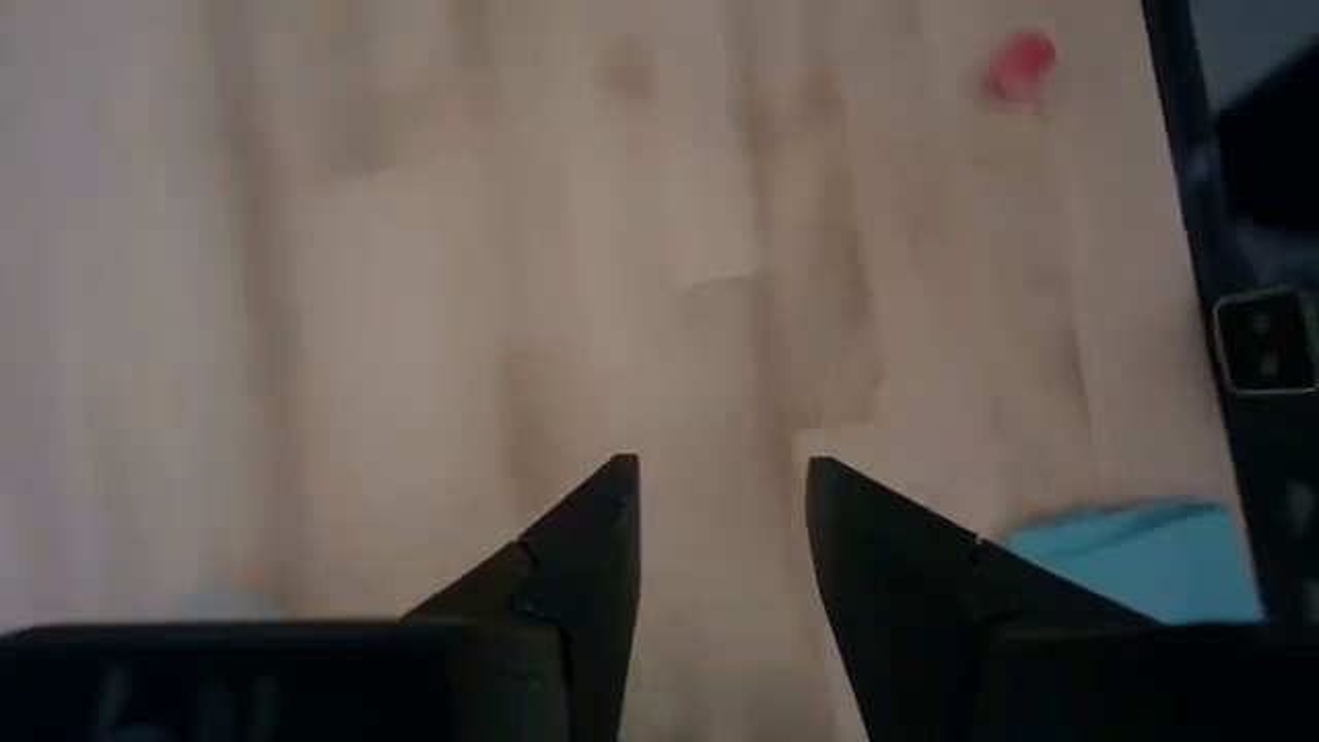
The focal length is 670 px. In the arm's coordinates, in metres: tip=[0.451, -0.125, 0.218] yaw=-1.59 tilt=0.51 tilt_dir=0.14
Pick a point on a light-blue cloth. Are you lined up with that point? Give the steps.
Light-blue cloth: at (1151, 555)
Going straight down, the gripper lands at: (727, 486)
Offset right in the picture ~ 0.189 m
Offset up in the picture ~ -0.032 m
Picture right, in the arm's axes = (cos(yaw), sin(yaw)) = (cos(-1.59), sin(-1.59)) = (-0.019, -1.000)
Picture up, in the arm's axes = (-sin(yaw), cos(yaw)) = (1.000, -0.019)
Move = offset right * picture right + offset up * picture up = 0.189 * (-0.019, -1.000) + (-0.032) * (1.000, -0.019) = (-0.036, -0.188) m
Target = tip + move = (0.451, -0.125) + (-0.036, -0.188) = (0.415, -0.313) m
Length of the move = sqrt((-0.036)**2 + (-0.188)**2) = 0.191 m
Lined up (within 0.02 m)? 0.191 >= 0.02, so no
